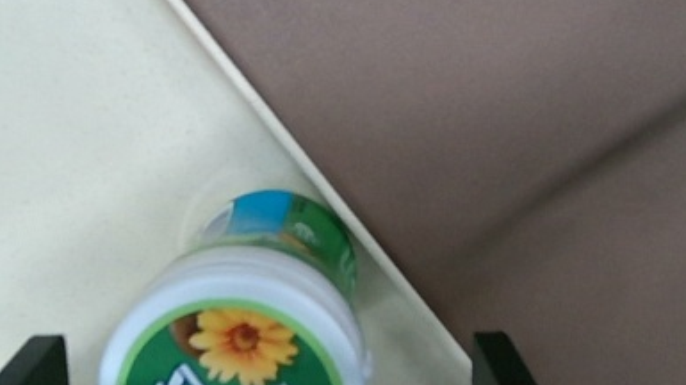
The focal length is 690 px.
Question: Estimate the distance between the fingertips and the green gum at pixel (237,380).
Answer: 0.8in

